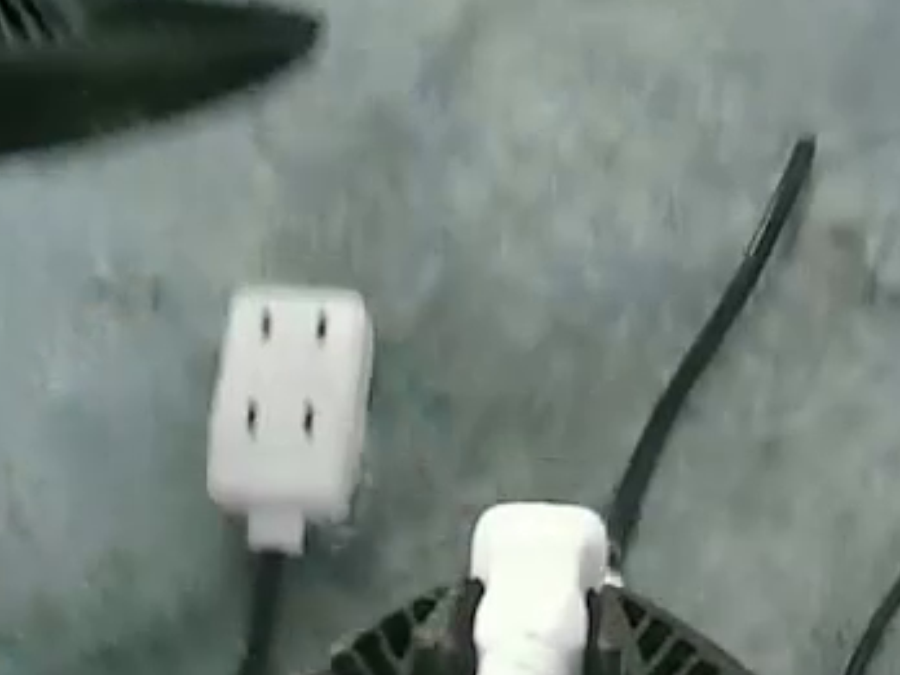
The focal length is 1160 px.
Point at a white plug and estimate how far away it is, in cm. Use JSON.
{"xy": [296, 373], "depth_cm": 25.0}
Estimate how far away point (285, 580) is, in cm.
25.2
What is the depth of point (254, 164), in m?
0.293
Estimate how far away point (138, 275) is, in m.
0.279
